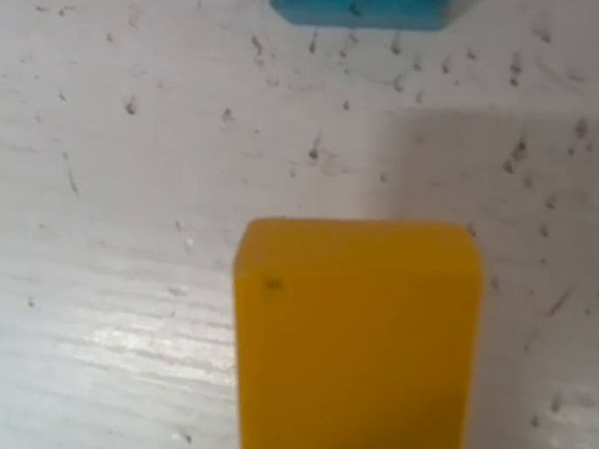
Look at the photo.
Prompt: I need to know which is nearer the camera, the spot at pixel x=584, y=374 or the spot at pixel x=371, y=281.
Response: the spot at pixel x=371, y=281

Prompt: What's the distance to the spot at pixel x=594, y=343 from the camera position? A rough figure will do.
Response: around 11 centimeters

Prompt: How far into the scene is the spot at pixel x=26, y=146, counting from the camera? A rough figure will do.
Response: around 12 centimeters

